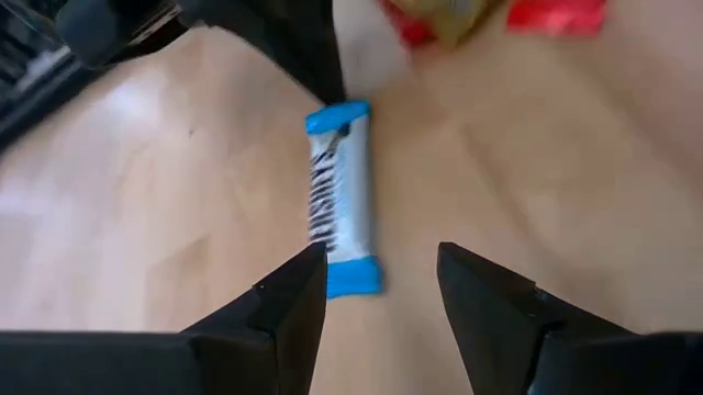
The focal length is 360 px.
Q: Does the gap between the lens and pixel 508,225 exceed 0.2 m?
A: no
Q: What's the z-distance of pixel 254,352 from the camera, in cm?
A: 5.0 cm
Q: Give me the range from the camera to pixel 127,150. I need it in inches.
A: 11.3 in
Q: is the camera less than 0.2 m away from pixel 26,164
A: no
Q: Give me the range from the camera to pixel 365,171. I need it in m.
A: 0.158 m
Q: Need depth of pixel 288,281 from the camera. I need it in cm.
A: 7.7 cm
